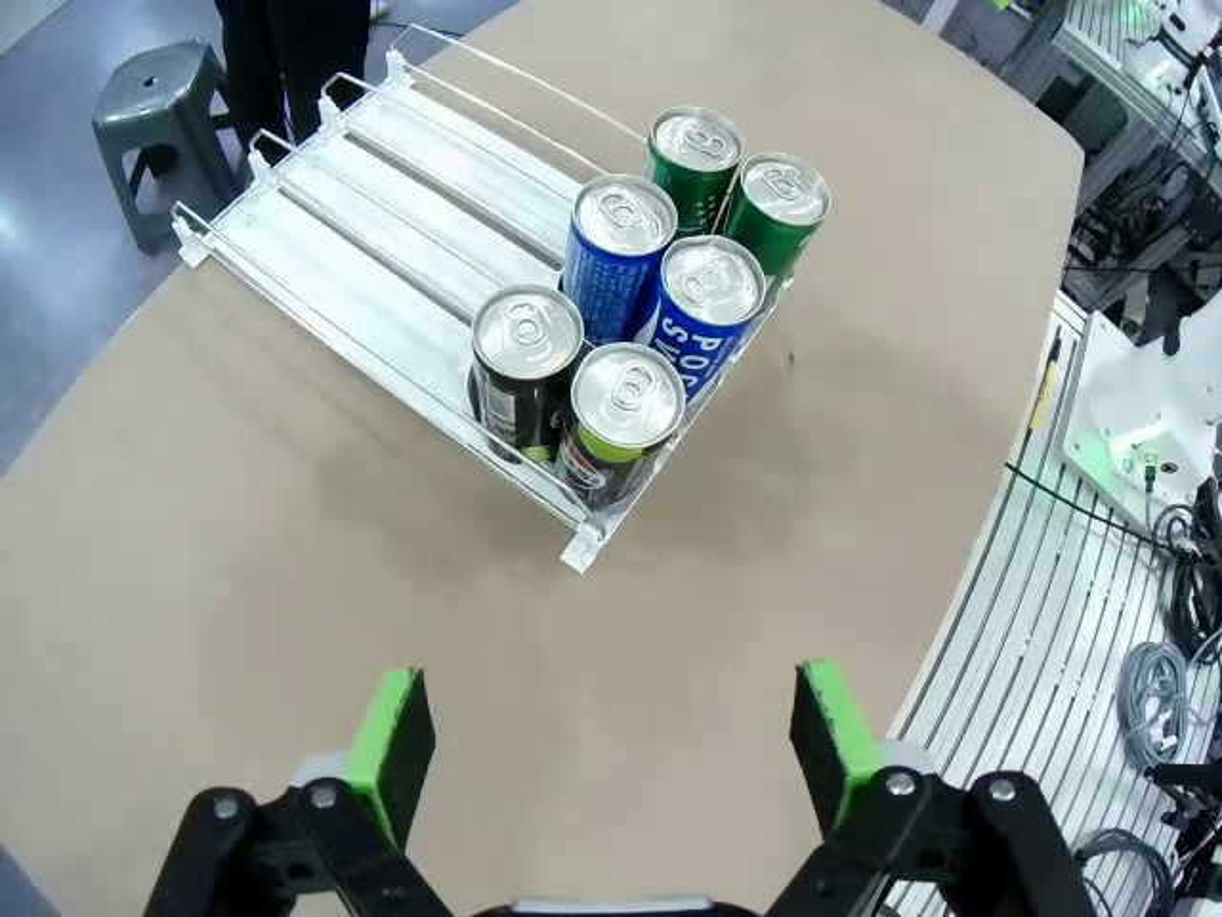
1. Can I get the width of the black can at column 527, row 329?
approx. 0.045 metres
